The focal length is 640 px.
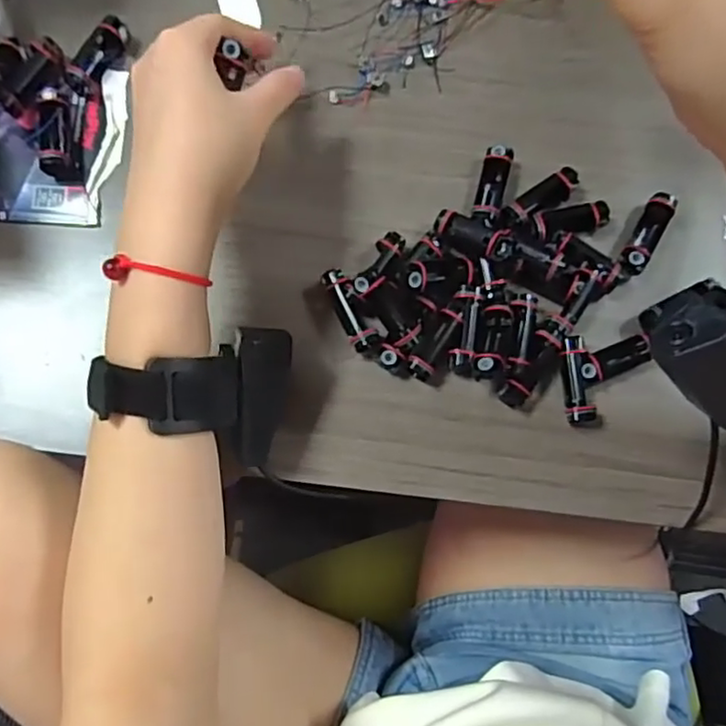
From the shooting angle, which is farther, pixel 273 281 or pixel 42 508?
pixel 273 281

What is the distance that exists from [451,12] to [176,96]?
8.30 inches

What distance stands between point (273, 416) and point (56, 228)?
0.606 feet

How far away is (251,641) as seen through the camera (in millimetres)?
417

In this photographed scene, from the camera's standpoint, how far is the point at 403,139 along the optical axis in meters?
0.410

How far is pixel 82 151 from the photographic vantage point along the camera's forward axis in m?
0.402

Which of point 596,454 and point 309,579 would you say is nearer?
point 596,454

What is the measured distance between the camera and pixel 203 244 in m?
0.299

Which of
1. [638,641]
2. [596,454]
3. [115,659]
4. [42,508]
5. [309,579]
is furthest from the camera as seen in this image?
[309,579]

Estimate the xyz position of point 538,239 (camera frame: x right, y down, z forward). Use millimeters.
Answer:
(104, -71, 380)

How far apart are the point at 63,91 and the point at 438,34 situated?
0.757ft

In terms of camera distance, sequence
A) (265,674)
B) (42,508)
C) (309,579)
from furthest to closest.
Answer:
1. (309,579)
2. (265,674)
3. (42,508)

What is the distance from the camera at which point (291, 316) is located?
38.5 cm

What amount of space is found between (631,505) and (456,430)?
112 millimetres

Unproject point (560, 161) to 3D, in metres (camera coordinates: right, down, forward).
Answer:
(0.123, -0.122, 0.404)

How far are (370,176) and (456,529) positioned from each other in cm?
31.5

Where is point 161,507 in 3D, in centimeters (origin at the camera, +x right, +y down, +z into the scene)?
(-9.4, 6.9, 30.1)

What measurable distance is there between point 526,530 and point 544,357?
22.2 cm

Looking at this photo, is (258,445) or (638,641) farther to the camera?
(638,641)

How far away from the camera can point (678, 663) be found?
1.594ft

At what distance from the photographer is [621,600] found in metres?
0.472

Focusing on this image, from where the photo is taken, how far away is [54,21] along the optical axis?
423 mm

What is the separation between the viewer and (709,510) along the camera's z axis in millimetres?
361
